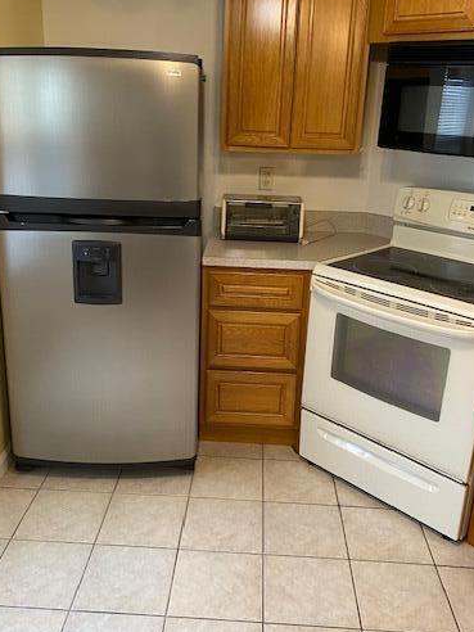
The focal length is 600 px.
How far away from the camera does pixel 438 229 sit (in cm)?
253

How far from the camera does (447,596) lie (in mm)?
1953

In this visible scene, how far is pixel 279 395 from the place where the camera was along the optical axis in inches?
103

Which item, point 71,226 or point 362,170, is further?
point 362,170

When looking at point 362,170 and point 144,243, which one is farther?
point 362,170

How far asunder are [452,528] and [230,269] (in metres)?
1.25

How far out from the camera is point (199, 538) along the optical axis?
7.06 feet

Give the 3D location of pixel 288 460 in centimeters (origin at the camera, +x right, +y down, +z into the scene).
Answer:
(22, 62, 264)

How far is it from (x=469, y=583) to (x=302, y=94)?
193 cm

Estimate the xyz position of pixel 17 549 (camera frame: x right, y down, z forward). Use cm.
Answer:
(-74, 79, 207)

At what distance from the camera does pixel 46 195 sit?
2.08 meters

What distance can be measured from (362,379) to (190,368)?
661 millimetres

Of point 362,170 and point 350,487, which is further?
point 362,170

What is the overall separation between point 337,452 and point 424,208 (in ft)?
3.56

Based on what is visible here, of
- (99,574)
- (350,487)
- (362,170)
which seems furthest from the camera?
(362,170)

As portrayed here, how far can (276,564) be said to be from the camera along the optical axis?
6.73 ft

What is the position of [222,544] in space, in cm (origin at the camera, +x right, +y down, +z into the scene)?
(-5, 79, 213)

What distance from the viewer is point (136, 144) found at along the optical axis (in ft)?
6.67

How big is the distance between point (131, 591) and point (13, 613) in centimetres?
35

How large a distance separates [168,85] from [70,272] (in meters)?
0.75

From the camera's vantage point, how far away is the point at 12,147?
2.03m

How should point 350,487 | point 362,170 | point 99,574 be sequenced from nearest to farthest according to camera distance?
point 99,574, point 350,487, point 362,170

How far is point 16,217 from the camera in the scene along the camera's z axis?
2124 mm
